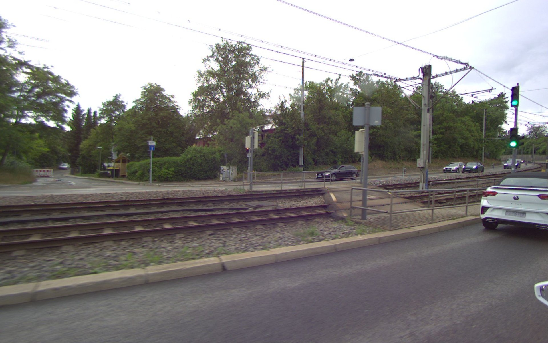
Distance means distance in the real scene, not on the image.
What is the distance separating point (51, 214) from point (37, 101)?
2965 cm

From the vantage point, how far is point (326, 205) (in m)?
10.1

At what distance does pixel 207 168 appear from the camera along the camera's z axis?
99.6ft

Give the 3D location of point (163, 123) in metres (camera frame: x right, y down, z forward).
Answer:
(-14.02, -6.01, 35.01)

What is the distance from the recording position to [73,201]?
9728 mm

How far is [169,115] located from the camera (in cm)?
3478

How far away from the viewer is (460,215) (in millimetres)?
8367

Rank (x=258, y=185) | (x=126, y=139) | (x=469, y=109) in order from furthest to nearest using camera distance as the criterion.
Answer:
(x=469, y=109), (x=126, y=139), (x=258, y=185)

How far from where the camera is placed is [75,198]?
10406mm

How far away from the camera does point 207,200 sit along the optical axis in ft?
34.6

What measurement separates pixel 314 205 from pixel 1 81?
3061 centimetres

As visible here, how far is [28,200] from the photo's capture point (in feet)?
31.7

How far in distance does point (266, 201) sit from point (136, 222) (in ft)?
14.9

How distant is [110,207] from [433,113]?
175ft

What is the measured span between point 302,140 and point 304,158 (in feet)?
7.39

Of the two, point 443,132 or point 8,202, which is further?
point 443,132

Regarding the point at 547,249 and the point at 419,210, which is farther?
the point at 419,210

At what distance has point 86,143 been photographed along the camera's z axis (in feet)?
160

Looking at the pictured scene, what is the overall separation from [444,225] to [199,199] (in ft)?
26.2

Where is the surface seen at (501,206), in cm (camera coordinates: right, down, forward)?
(473, 66, 588)

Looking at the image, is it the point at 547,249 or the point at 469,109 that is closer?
the point at 547,249

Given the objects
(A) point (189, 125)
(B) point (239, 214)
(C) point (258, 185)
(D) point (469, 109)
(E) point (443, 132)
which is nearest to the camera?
(B) point (239, 214)

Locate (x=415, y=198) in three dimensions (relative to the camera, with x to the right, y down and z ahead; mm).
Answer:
(5645, 969, 11375)
